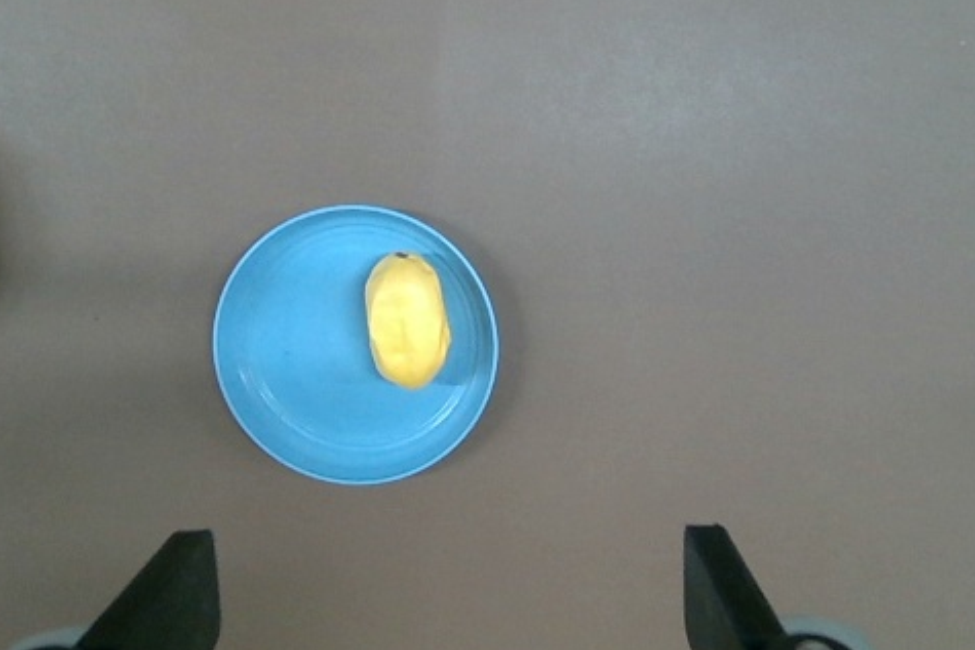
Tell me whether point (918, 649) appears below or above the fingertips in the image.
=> In the image, point (918, 649) is below the fingertips.
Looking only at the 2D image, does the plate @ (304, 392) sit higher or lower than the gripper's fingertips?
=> The plate @ (304, 392) is higher in the 2D image.
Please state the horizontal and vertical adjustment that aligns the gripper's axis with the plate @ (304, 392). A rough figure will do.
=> The gripper should go 0.13 m left and 0.09 m down.
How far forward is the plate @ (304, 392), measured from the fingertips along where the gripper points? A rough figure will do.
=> Roughly 0.40 m ahead of the tips.
